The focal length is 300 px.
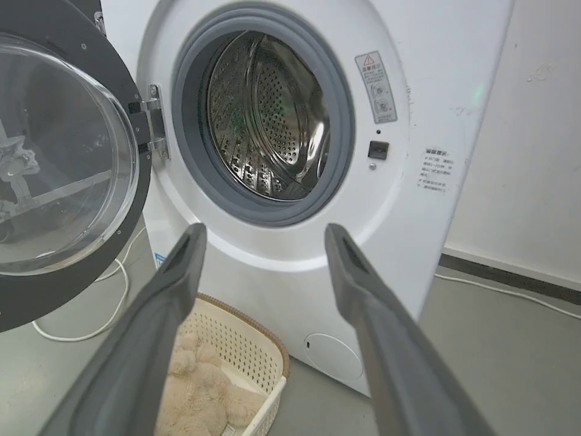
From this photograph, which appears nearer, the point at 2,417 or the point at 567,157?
the point at 2,417

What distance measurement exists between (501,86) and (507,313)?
550 mm

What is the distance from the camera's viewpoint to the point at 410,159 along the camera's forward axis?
1.150ft

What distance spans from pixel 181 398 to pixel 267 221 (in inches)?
12.55

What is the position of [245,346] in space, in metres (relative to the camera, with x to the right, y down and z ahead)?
(-0.088, 0.248, 0.571)

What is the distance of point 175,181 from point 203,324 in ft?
1.012

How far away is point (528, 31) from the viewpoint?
64.4 centimetres

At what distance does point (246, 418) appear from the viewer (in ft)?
1.618

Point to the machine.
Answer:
(416,122)

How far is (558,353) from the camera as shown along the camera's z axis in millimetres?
695

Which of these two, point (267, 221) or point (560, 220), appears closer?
point (267, 221)

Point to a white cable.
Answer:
(127,282)

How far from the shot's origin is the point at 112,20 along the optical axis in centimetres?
47.5

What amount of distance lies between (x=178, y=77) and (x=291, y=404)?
0.632 m

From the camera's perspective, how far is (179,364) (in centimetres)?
46.3

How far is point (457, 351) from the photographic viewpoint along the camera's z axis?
0.695 metres

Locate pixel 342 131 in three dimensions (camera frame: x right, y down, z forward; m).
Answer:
(0.065, -0.112, 0.389)

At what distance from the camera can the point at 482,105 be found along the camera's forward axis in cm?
29.9

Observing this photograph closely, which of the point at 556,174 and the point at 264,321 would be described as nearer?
the point at 264,321
